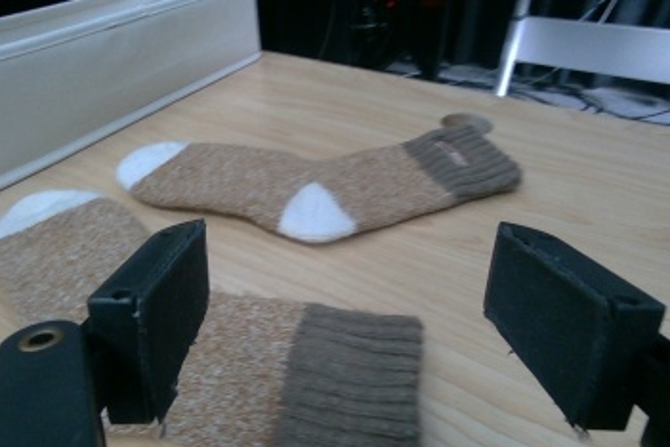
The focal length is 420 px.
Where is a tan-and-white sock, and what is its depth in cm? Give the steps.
Pixel: (319, 201)
Edges: (142, 201), (518, 166)
Apparent size = √((518 - 142)² + (201 - 166)²) = 378 px
Actual size ≈ 29.0 cm
Depth = focal length × actual size / apparent size = 420 × 29.0 / 378 = 32.2 cm
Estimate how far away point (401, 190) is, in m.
0.314
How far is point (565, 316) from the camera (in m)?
0.073
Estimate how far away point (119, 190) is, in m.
0.348
